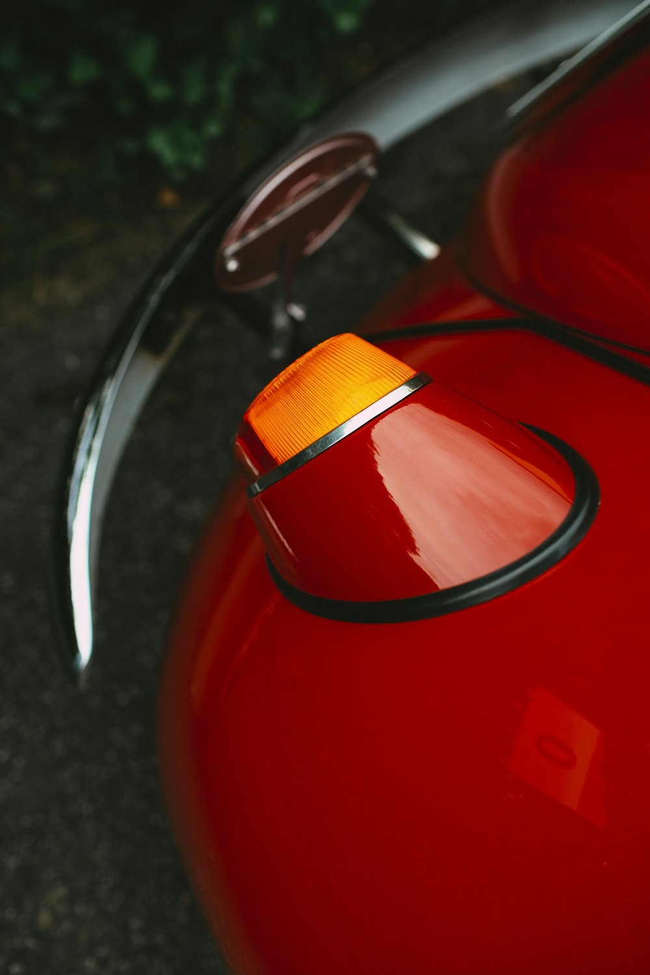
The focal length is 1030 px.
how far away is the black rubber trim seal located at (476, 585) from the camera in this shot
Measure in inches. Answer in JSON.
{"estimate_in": 21.3}
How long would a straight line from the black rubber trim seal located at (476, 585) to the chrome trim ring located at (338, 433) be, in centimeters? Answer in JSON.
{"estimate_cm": 10.9}
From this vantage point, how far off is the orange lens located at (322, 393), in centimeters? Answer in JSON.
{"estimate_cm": 55.0}
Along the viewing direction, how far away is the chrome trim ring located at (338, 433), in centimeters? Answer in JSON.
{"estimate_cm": 53.8}
